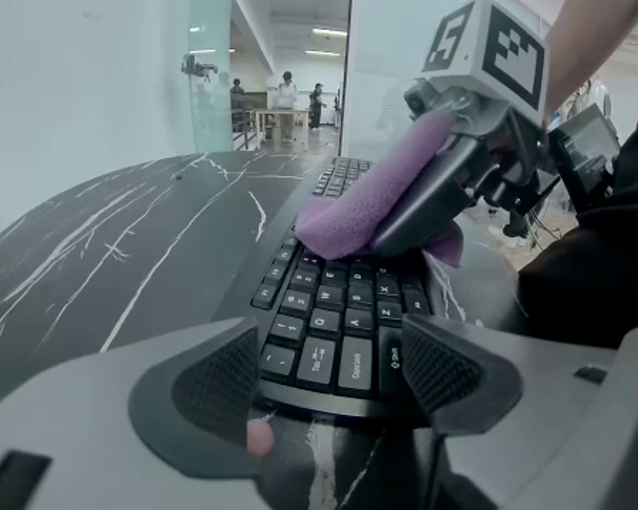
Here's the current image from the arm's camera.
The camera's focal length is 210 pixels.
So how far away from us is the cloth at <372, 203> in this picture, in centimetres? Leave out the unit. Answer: 13.2
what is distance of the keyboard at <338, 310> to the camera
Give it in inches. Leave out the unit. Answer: 4.9
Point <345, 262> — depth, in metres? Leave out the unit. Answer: 0.160
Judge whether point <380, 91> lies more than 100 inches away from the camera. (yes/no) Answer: no
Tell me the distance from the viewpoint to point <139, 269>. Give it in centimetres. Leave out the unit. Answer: 17.2
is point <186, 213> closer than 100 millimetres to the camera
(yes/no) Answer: no
